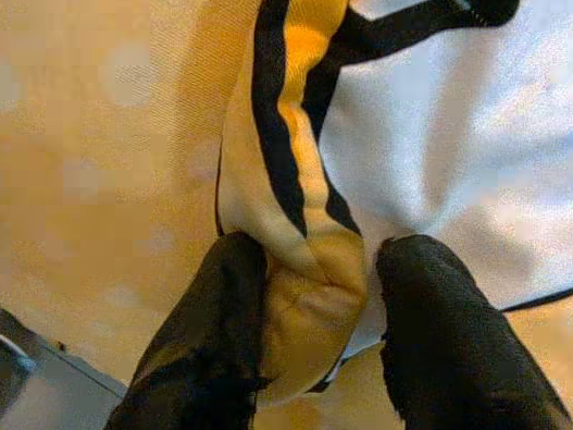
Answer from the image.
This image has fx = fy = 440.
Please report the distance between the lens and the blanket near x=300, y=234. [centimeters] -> 8.5 cm
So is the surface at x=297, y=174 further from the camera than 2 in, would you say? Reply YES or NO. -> YES
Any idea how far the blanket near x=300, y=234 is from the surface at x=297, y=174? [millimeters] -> 12 mm
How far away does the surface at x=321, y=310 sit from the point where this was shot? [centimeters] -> 9.0 cm
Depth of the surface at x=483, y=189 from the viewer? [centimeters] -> 9.1 cm
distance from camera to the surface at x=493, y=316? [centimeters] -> 6.8 cm
